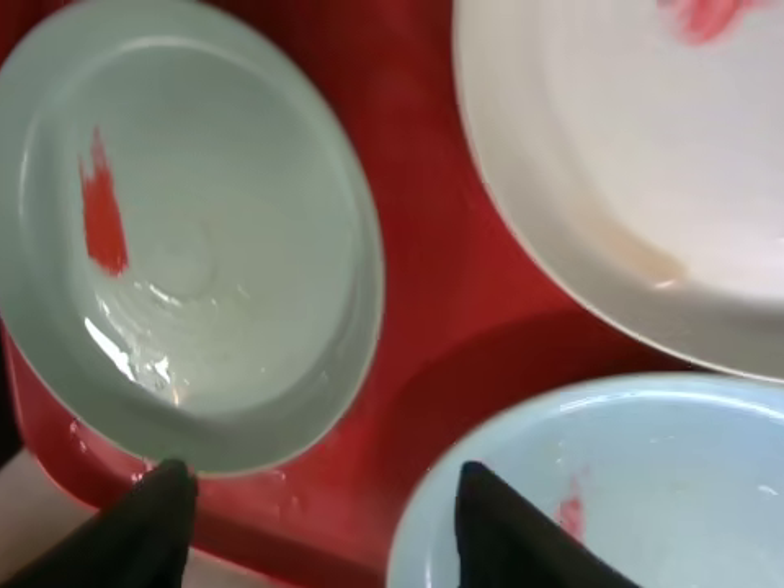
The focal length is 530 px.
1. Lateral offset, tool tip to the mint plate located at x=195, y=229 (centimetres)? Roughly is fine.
Roughly 5 cm left for the mint plate located at x=195, y=229.
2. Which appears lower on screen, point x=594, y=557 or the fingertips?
Point x=594, y=557 is lower in the photo.
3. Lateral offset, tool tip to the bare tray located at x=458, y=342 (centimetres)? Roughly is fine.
Roughly 5 cm right for the bare tray located at x=458, y=342.
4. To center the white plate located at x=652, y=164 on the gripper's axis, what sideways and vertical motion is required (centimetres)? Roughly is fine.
In gripper coordinates, pointing the fingers straight at the white plate located at x=652, y=164 calls for a shift of 9 cm right and 4 cm up.
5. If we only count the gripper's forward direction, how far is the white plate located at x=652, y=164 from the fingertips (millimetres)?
That'd be 81 mm.
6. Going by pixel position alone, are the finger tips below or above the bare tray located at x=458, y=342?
In the frame, the finger tips are below the bare tray located at x=458, y=342.
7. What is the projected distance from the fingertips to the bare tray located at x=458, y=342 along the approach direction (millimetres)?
The bare tray located at x=458, y=342 is 94 mm ahead.
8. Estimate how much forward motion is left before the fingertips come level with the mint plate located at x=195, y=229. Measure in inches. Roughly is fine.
5 in.
